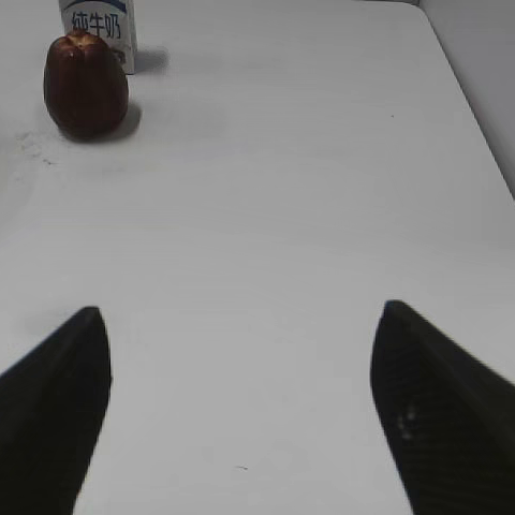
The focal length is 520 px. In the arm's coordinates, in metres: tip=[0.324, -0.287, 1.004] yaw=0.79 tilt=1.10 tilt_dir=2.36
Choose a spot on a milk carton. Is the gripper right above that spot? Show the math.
Milk carton: pixel (100, 20)
Where the gripper would land: below the image
Offset right in the image ≈ -0.123 m
Offset up in the image ≈ 0.397 m
Image right, in the arm's axes = (cos(yaw), sin(yaw)) = (cos(0.79), sin(0.79)) = (0.704, 0.710)
Image up, in the arm's axes = (-sin(yaw), cos(yaw)) = (-0.710, 0.704)
Move = offset right × image right + offset up × image up = -0.123 × (0.704, 0.710) + 0.397 × (-0.710, 0.704) = (-0.368, 0.192) m
New position = tip + move = (0.324, -0.287) + (-0.368, 0.192) = (-0.044, -0.095) m
Distance to move = √((-0.368)² + 0.192²) = 0.415 m
Lined up (within 0.02 m)? 0.415 ≥ 0.02, so no
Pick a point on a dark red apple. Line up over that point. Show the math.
Dark red apple: pixel (84, 87)
Where the gripper would land: below the image
Offset right in the image ≈ -0.123 m
Offset up in the image ≈ 0.305 m
Image right, in the arm's axes = (cos(yaw), sin(yaw)) = (cos(0.79), sin(0.79)) = (0.704, 0.710)
Image up, in the arm's axes = (-sin(yaw), cos(yaw)) = (-0.710, 0.704)
Move = offset right × image right + offset up × image up = -0.123 × (0.704, 0.710) + 0.305 × (-0.710, 0.704) = (-0.303, 0.127) m
New position = tip + move = (0.324, -0.287) + (-0.303, 0.127) = (0.021, -0.160) m
Distance to move = √((-0.303)² + 0.127²) = 0.329 m
Lined up before moving (within 0.02 m)? 0.329 ≥ 0.02, so no
